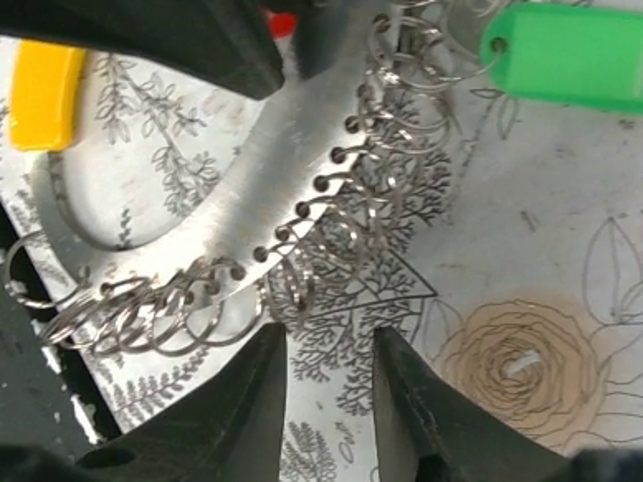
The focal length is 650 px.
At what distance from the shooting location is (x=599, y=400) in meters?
0.157

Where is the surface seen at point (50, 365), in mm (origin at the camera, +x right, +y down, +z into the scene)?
(-79, 36, 187)

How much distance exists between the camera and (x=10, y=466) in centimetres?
3.4

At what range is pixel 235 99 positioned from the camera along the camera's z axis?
0.554 feet

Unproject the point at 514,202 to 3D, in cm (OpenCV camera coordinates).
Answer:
(4.7, -0.9, 15.7)

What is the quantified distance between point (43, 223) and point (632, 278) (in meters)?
0.156

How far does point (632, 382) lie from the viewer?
0.155 metres

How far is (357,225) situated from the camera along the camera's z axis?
165 millimetres

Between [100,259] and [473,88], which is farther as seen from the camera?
[100,259]

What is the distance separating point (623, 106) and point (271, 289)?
0.316 feet

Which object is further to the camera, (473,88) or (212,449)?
(473,88)

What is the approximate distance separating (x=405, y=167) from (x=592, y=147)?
0.044 m

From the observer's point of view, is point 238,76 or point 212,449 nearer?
point 212,449

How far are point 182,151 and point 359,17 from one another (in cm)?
5.7

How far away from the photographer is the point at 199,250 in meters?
0.174

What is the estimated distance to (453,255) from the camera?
16.1 centimetres

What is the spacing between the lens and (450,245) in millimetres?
161

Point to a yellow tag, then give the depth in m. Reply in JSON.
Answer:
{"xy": [45, 96], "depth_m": 0.173}
